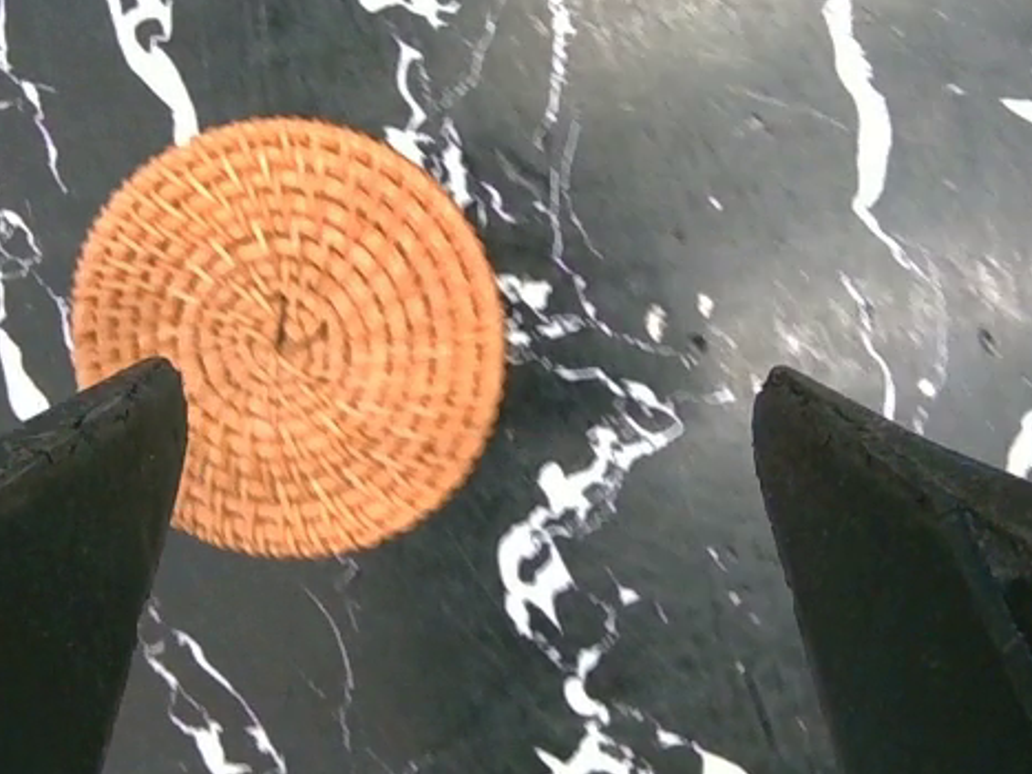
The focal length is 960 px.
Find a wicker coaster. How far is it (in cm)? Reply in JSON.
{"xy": [281, 266], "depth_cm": 20.8}
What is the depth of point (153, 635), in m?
0.229
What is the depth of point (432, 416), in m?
0.212
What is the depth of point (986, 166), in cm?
20.4
